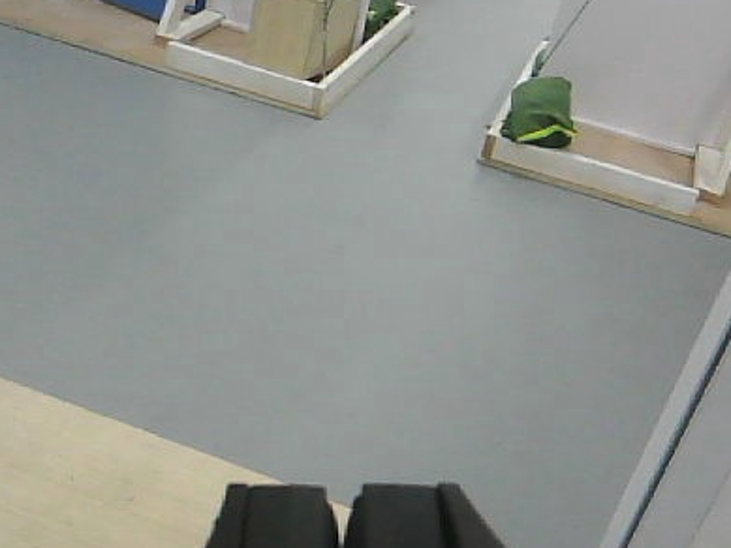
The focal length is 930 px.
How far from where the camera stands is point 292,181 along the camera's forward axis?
245.7 centimetres

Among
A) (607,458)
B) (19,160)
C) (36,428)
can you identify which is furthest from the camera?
(19,160)

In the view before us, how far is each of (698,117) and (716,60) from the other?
188 millimetres

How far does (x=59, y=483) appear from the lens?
140.6 centimetres

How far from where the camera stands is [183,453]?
1.509m

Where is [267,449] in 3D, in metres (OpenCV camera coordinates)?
(-0.165, 0.296, 1.563)

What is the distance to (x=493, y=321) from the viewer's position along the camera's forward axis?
205.3 cm

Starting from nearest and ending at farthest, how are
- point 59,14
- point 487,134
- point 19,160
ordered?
1. point 19,160
2. point 487,134
3. point 59,14

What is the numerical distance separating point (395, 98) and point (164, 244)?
51.84 inches

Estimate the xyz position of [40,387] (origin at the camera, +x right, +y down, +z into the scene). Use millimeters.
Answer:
(-557, 195, 1588)

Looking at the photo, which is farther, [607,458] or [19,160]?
[19,160]

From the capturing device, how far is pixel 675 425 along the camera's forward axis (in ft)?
1.815

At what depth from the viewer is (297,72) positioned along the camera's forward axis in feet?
9.439

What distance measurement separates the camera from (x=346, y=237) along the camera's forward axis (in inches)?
88.83

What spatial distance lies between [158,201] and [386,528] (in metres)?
2.200

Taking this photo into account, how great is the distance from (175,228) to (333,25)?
44.69 inches

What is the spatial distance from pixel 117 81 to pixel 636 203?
158.0 centimetres

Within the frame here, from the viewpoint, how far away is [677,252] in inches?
99.90

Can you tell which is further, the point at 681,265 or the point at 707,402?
the point at 681,265

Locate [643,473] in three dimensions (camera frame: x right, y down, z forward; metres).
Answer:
(0.171, 0.123, 0.578)

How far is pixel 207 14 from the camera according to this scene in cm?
334.6

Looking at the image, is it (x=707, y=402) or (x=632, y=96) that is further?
(x=632, y=96)

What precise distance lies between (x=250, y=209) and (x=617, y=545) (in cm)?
177.4
